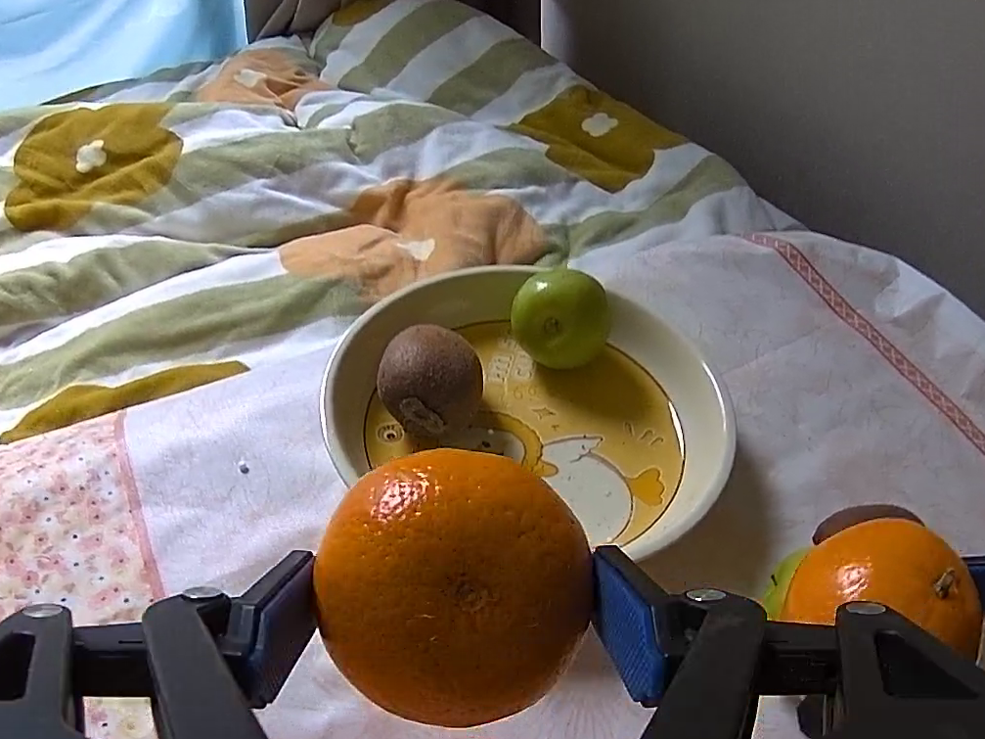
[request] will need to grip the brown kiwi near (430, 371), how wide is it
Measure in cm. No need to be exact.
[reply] 5 cm
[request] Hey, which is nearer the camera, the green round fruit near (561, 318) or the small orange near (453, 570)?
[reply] the small orange
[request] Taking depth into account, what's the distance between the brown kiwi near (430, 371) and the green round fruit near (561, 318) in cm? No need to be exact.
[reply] 8 cm
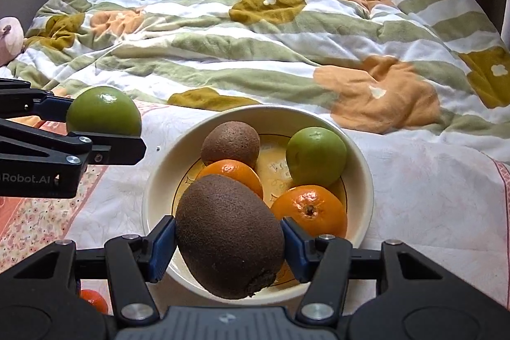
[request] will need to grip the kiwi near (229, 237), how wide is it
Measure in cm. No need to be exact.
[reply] 4 cm
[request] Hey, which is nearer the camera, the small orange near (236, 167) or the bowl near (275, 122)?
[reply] the small orange
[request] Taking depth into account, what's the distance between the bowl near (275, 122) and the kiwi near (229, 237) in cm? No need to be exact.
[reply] 22 cm
